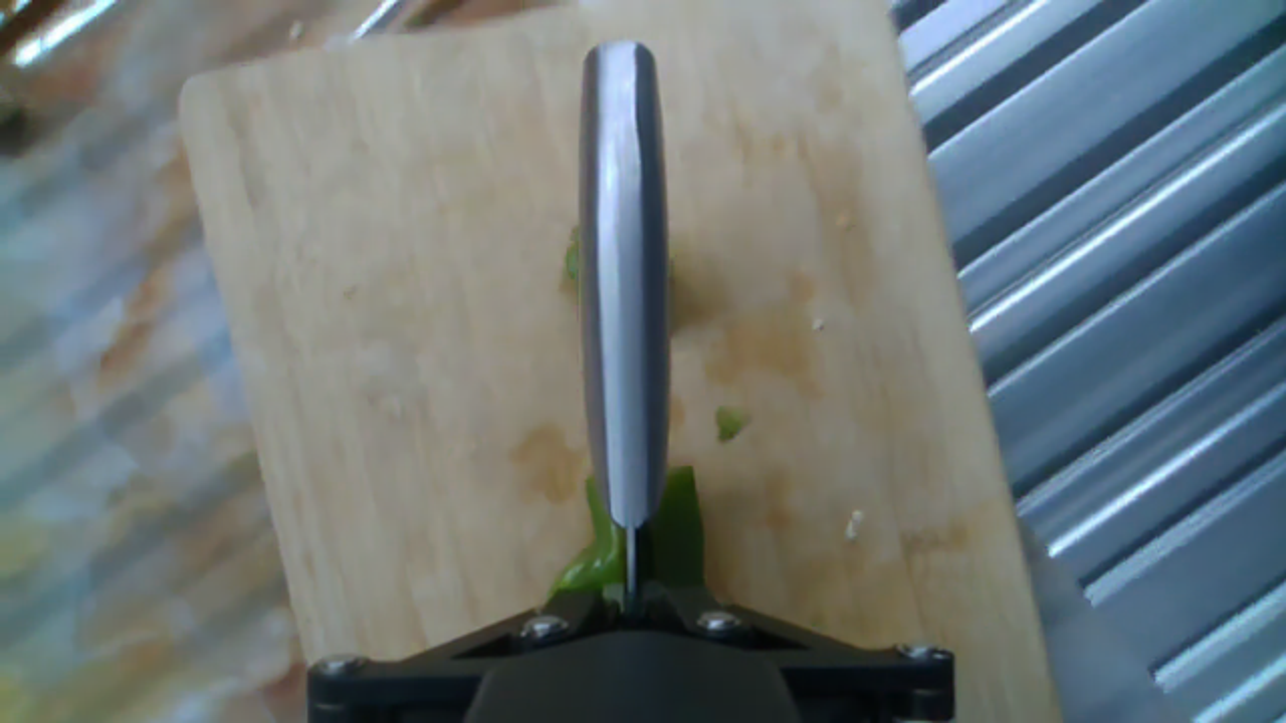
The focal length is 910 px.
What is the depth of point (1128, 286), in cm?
31.6
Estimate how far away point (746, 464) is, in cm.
29.6
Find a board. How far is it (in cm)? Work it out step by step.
Pixel: (382, 151)
Edges: (265, 478), (963, 321)
Span in the image = √((963 − 265)² + (478 − 321)²) = 715 px
Real span ≈ 23.3 cm
Depth = focal length × real span ÷ span in the image = 910 × 23.3 ÷ 715 = 29.7 cm
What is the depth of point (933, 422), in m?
0.296
